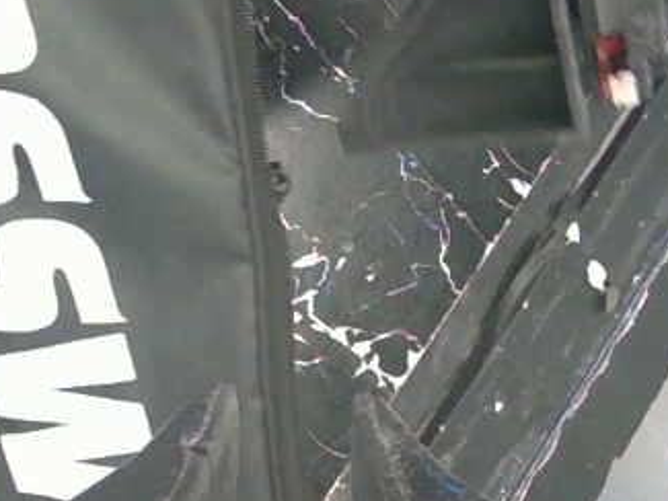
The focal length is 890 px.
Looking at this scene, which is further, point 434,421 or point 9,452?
point 434,421

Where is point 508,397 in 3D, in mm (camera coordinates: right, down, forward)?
(88, 75, 452)

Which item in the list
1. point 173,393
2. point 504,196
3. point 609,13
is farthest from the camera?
point 504,196

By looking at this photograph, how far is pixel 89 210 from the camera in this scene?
31.2 centimetres

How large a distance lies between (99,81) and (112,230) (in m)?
0.052

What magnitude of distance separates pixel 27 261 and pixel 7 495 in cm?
8.4

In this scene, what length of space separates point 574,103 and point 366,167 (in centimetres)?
14.3

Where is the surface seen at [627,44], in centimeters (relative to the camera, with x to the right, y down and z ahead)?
(7.9, -5.6, 24.8)

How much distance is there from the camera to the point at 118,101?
31.3cm

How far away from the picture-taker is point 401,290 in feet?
1.332

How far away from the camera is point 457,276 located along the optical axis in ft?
1.387

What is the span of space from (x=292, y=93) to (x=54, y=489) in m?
0.180

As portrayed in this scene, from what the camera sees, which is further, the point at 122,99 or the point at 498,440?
the point at 498,440

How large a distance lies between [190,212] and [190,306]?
0.116 ft

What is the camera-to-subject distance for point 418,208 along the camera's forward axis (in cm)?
40.7

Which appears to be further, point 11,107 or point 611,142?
point 611,142

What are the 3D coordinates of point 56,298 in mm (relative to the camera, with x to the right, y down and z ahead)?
(-97, 17, 308)

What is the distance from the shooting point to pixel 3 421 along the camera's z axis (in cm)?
30.4

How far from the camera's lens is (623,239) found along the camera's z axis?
0.485 m

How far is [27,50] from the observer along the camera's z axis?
29.8cm

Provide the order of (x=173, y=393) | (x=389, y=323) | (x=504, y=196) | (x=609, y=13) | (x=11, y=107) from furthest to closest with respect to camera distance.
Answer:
1. (x=504, y=196)
2. (x=389, y=323)
3. (x=173, y=393)
4. (x=11, y=107)
5. (x=609, y=13)

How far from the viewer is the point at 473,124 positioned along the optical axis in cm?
27.9

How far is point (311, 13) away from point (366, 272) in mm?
112
